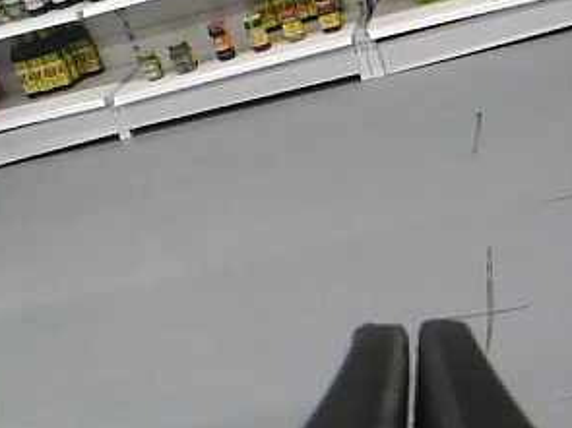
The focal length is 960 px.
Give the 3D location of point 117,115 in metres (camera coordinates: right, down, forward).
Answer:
(-0.591, -0.352, 3.485)

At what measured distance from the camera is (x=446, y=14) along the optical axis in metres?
3.147

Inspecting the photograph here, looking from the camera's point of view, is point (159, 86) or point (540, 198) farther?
point (159, 86)

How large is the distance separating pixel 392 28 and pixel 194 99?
74.0 centimetres

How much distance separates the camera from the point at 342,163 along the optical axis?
8.811 feet

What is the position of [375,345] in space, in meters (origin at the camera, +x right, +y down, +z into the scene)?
(0.010, 0.015, 0.110)

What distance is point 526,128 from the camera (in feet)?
8.212

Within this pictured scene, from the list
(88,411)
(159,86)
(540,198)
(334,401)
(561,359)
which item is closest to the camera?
(334,401)

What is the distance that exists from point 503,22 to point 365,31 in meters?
0.475

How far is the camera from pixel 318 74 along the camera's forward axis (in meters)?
3.299

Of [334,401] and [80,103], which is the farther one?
[80,103]

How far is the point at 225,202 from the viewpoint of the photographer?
2691mm

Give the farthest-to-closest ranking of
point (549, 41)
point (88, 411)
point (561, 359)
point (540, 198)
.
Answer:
1. point (549, 41)
2. point (540, 198)
3. point (88, 411)
4. point (561, 359)

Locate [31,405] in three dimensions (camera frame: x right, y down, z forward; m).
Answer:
(-0.507, 0.386, 2.068)

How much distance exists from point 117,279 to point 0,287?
1.236 feet

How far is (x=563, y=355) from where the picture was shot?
5.341 ft

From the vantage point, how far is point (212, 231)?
2.549 metres

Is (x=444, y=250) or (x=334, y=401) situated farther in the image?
(x=444, y=250)

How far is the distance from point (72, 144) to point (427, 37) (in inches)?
52.51

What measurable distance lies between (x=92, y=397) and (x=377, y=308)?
0.592 metres

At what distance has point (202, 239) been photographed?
8.313 feet

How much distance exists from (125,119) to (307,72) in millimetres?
678

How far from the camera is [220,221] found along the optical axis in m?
2.598
